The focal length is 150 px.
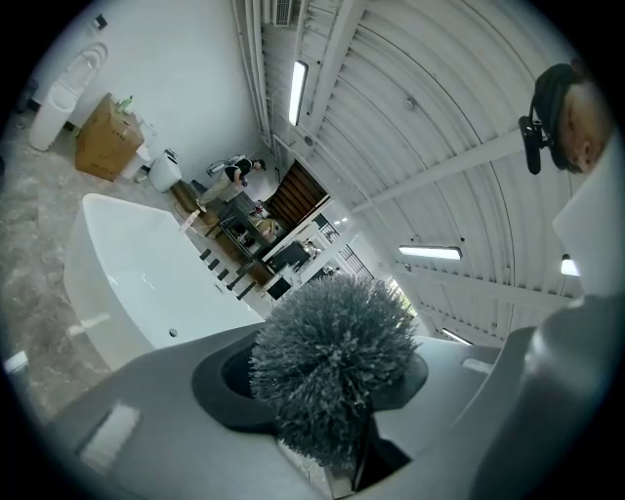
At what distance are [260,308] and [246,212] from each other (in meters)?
1.988

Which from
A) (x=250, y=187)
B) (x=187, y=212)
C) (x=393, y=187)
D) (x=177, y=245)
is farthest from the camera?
(x=250, y=187)

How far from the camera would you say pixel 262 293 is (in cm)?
263.5

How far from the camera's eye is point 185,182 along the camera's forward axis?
8.715ft

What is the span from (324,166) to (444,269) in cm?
321.4

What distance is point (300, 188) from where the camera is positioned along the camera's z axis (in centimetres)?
392.3

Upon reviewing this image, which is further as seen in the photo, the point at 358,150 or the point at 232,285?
the point at 358,150

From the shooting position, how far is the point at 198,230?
2287mm

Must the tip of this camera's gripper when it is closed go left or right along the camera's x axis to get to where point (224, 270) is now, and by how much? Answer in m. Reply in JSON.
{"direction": "left", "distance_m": 0.619}

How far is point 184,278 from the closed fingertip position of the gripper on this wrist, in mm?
868

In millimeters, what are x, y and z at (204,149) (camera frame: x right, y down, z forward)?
(-2354, -2181, 2434)

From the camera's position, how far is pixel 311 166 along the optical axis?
3003 mm

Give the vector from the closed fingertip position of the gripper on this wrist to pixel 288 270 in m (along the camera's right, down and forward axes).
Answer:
(-0.458, 0.344, 2.662)

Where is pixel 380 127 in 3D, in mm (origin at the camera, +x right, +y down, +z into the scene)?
(834, -1494, 1402)

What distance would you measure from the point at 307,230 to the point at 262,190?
1887mm

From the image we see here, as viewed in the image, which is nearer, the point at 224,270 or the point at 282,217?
the point at 224,270

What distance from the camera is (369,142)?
5.594 feet

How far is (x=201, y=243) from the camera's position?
214.6 cm

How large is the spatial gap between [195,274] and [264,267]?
240.8 centimetres

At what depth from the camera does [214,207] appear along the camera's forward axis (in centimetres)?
298.5

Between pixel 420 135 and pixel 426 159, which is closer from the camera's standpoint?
pixel 420 135

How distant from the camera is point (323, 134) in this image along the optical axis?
2.229m

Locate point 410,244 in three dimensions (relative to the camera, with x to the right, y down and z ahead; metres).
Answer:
(1.953, -0.092, 2.608)

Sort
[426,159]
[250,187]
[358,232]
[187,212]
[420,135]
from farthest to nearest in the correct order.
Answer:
[250,187] > [358,232] > [187,212] > [426,159] > [420,135]

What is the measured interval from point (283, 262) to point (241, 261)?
0.906 metres

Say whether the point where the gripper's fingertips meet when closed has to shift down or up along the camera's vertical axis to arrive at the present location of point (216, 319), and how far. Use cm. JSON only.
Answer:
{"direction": "down", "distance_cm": 31.3}

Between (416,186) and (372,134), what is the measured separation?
2.906ft
